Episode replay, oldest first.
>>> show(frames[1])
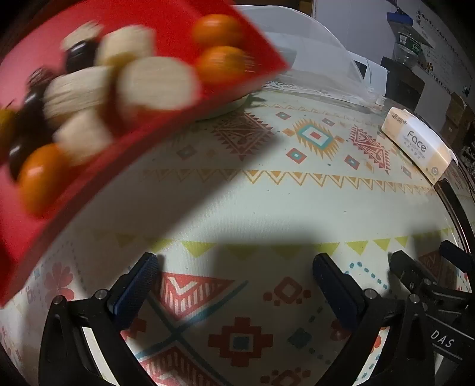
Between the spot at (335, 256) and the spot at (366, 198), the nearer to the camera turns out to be the spot at (335, 256).
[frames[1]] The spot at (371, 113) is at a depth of 28.3 centimeters.
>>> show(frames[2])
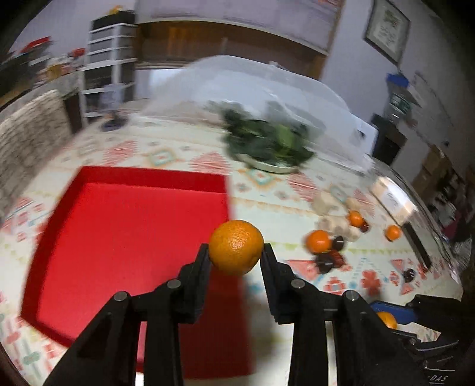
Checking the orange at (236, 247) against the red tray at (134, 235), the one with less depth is the orange.
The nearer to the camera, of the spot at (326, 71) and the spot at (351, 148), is the spot at (351, 148).
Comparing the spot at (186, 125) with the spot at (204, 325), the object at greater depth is the spot at (186, 125).
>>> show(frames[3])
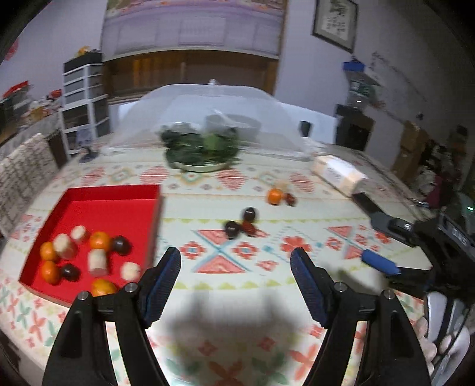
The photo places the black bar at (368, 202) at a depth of 40.6 centimeters.
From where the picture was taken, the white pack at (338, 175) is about 43.2 centimeters away.
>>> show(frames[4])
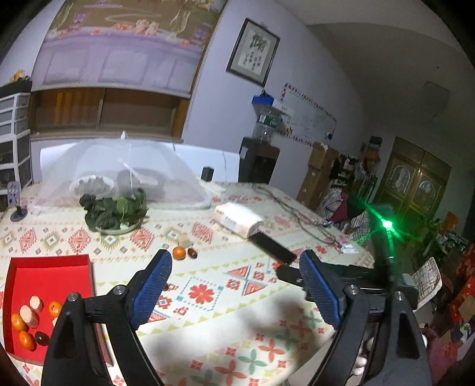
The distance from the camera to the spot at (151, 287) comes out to 8.3 centimeters.
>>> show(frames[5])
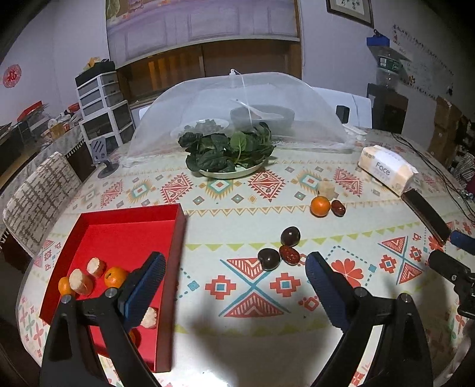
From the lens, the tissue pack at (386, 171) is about 30.1 centimeters away.
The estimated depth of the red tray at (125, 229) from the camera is 28.2 centimeters.
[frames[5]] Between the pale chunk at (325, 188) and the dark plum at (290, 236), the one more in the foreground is the dark plum.
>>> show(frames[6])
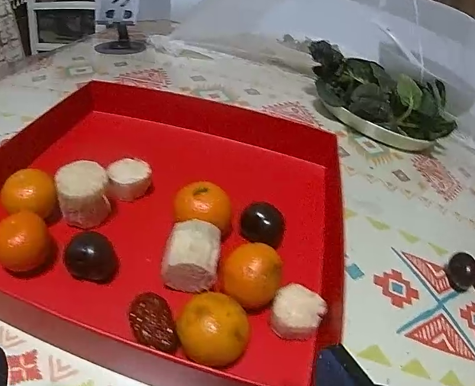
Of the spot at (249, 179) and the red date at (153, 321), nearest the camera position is the red date at (153, 321).
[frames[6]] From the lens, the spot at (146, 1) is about 148.5 centimeters away.
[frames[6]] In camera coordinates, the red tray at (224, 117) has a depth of 32.0 centimeters.
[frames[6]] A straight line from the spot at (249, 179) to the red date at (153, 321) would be 15.7 centimeters long.
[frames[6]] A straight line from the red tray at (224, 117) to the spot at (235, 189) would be 7.9 centimeters long.
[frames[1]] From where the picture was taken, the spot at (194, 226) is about 13.1 centimeters away.
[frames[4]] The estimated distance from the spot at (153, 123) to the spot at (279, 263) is 153.8 centimeters.
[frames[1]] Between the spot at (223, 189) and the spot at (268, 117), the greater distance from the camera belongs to the spot at (268, 117).
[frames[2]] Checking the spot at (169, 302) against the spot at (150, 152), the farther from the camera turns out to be the spot at (150, 152).
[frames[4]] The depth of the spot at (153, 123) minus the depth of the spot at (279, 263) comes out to 90.8 centimeters.
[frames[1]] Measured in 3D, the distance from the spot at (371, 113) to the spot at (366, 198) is 28.8 centimeters.
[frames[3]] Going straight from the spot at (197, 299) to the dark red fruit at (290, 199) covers 25.9 centimeters.
